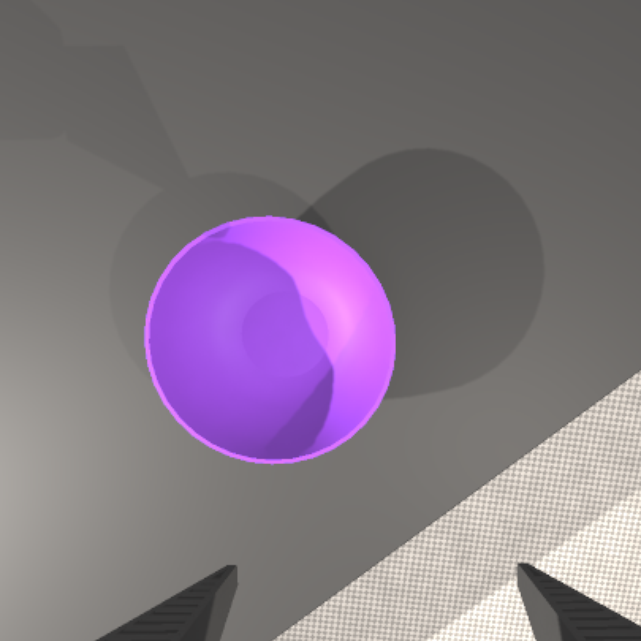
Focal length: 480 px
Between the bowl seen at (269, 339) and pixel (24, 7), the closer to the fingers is the bowl.
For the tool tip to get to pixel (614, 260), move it 18.9 cm to the right, 10.3 cm up and 24.4 cm forward.
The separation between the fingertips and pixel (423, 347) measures 24.7 cm.
